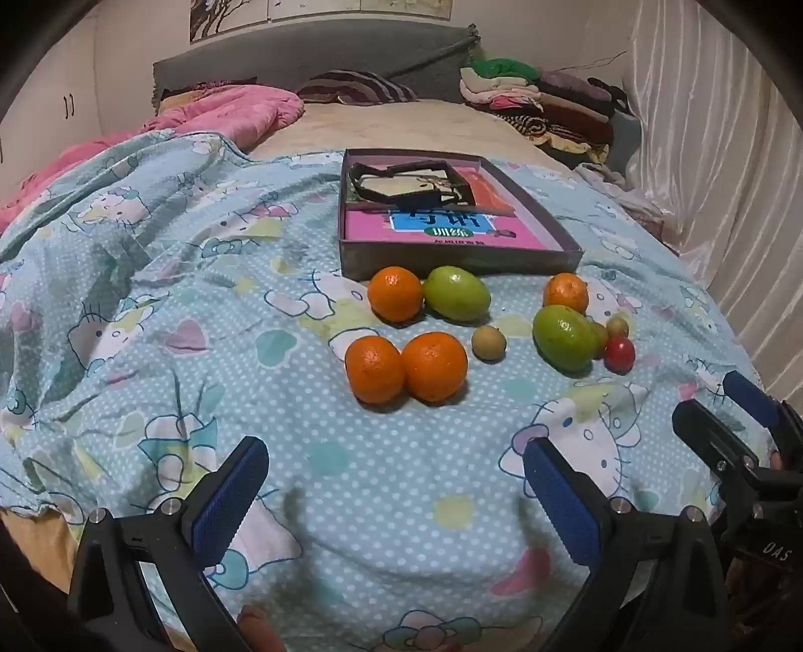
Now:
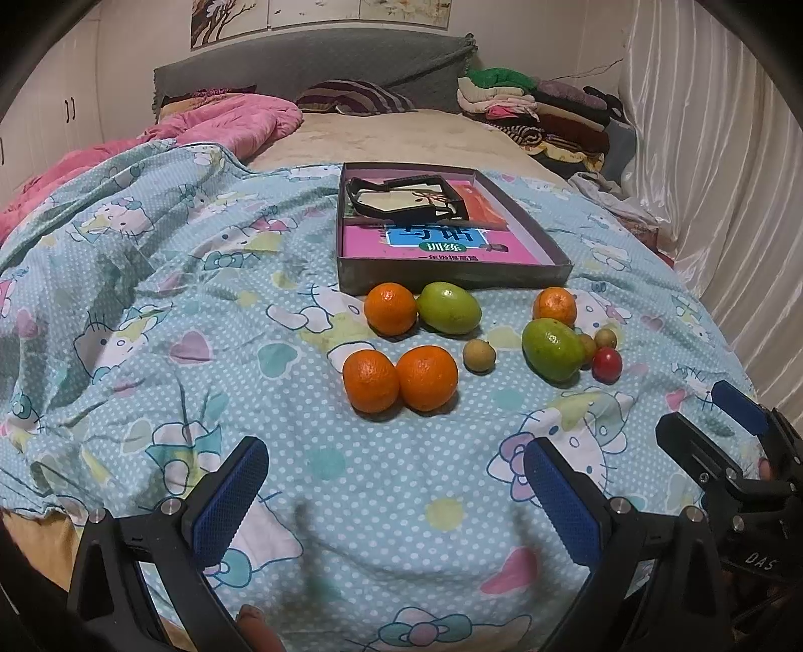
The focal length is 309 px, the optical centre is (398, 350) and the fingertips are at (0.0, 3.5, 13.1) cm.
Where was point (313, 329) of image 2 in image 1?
[314, 315]
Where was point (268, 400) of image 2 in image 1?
[266, 391]
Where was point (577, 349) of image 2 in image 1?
[590, 337]
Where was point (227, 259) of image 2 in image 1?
[225, 245]
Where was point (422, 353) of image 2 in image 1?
[429, 340]
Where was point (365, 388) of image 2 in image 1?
[369, 377]
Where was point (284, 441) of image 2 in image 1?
[282, 434]
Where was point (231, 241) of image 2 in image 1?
[229, 228]
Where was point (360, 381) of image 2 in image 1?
[363, 370]
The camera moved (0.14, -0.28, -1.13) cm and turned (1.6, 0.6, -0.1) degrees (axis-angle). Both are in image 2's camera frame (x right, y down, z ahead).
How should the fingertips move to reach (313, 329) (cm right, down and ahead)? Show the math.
Match in image 1: (314, 315)
Lens distortion: small
With the camera's turn undone = (314, 315) rotated by (-1.6, -0.6, 0.1) degrees = (311, 323)
Shift in y = 323 − 329 = -6 px, too small to triangulate
Estimated depth ≈ 21.8 cm
Right of the camera ≈ -6.2 cm
Down from the camera ≈ -1.6 cm
Offset = (right, down, depth) − fingertips = (-6.2, -1.6, 21.8) − (0.0, 3.5, 13.1) = (-6.2, -5.1, 8.7) cm
Between the fingers? no
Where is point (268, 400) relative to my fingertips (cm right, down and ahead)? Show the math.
Match in image 1: (266, 391)
Lens distortion: small
With the camera's turn undone = (266, 391) rotated by (-1.6, -0.6, 0.1) degrees = (262, 400)
Shift in x = 262 − 268 = -6 px, too small to triangulate
Estimated depth ≈ 16.5 cm
Right of the camera ≈ -7.5 cm
Down from the camera ≈ 2.9 cm
Offset = (right, down, depth) − fingertips = (-7.5, 2.9, 16.5) − (0.0, 3.5, 13.1) = (-7.5, -0.6, 3.4) cm
Between the fingers? no
